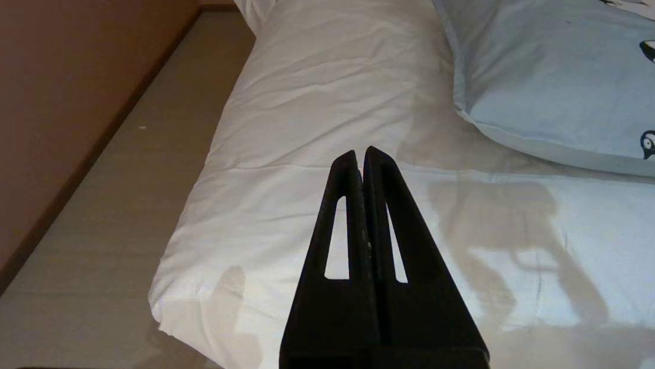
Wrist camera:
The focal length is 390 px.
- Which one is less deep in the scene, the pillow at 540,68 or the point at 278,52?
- The pillow at 540,68
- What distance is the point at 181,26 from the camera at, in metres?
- 2.022 metres
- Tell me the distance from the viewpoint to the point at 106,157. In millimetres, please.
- 1419 millimetres
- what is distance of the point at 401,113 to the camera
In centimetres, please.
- 57.2 centimetres
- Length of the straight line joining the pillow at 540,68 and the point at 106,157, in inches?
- 57.3 inches
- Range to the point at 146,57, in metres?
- 1.719 metres
